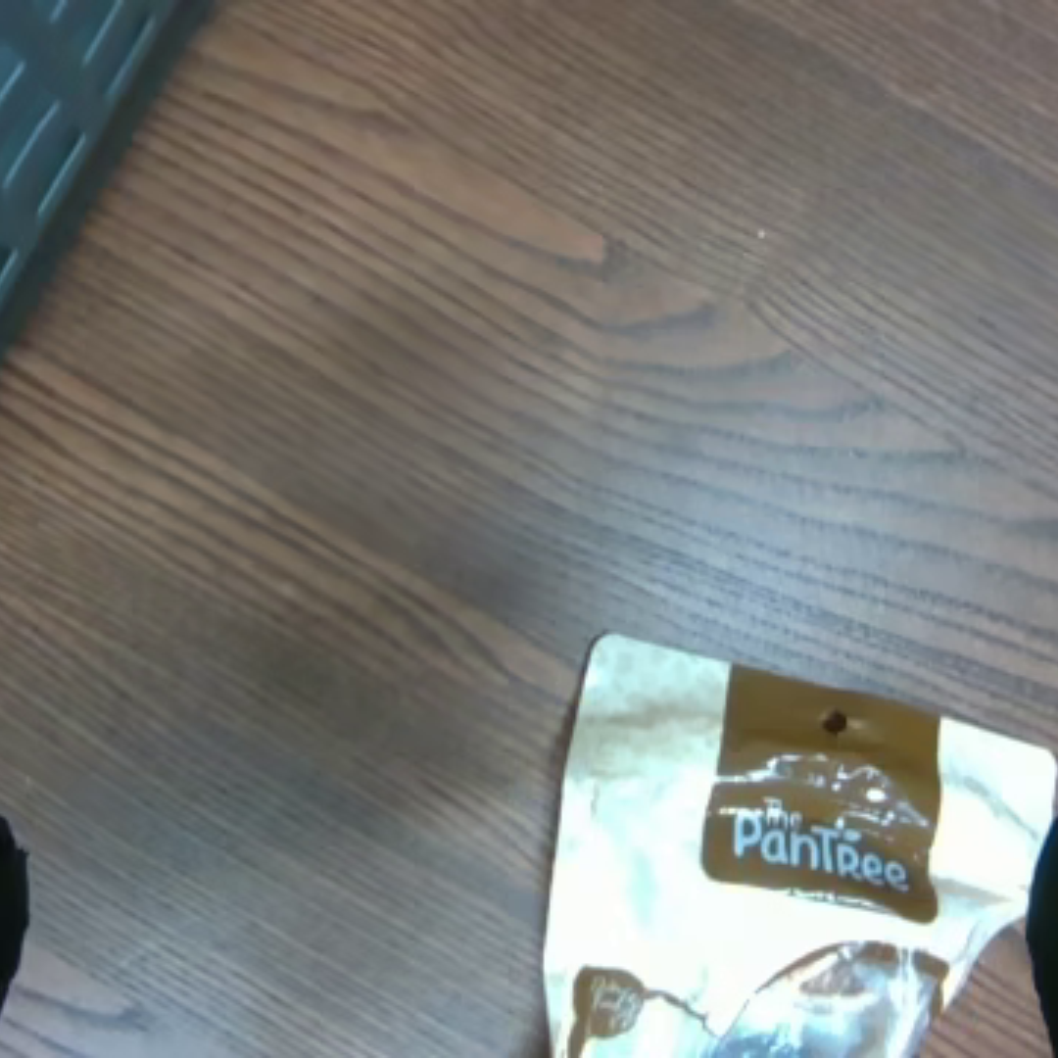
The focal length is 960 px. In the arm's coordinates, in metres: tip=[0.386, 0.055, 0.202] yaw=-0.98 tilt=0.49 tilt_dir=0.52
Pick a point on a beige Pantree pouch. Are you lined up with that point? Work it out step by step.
Beige Pantree pouch: at (818, 839)
Going straight down, the gripper lands at: (478, 659)
Error right in the picture ~ 0.101 m
Error up in the picture ~ -0.049 m
Picture right, in the arm's axes = (cos(yaw), sin(yaw)) = (cos(-0.98), sin(-0.98)) = (0.557, -0.830)
Picture up, in the arm's axes = (-sin(yaw), cos(yaw)) = (0.830, 0.557)
Move = error right * picture right + error up * picture up = 0.101 * (0.557, -0.830) + (-0.049) * (0.830, 0.557) = (0.016, -0.111) m
Target = tip + move = (0.386, 0.055) + (0.016, -0.111) = (0.402, -0.056) m
Distance to move = sqrt(0.016**2 + (-0.111)**2) = 0.112 m
Lined up (within 0.02 m)? 0.112 >= 0.02, so no
